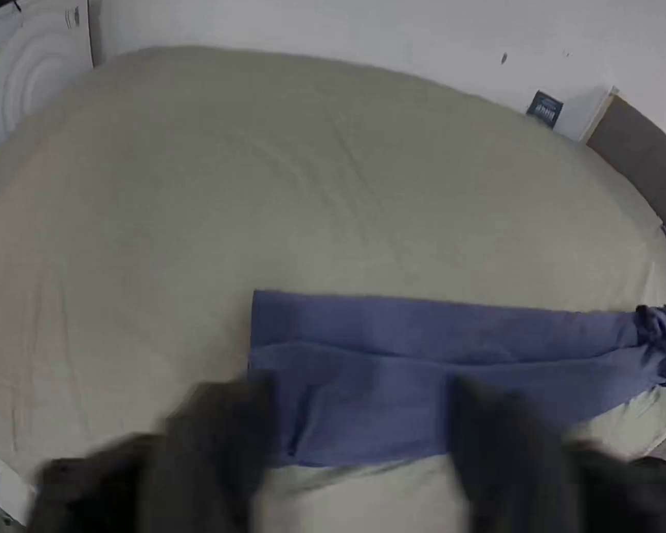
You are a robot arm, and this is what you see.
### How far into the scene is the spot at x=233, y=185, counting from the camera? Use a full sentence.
From the lens, the spot at x=233, y=185 is about 32.7 cm away.

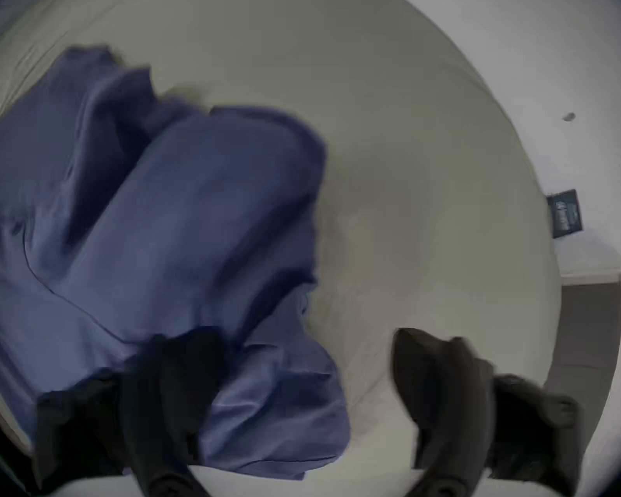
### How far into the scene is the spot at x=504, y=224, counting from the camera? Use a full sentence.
From the lens, the spot at x=504, y=224 is about 21.6 cm away.

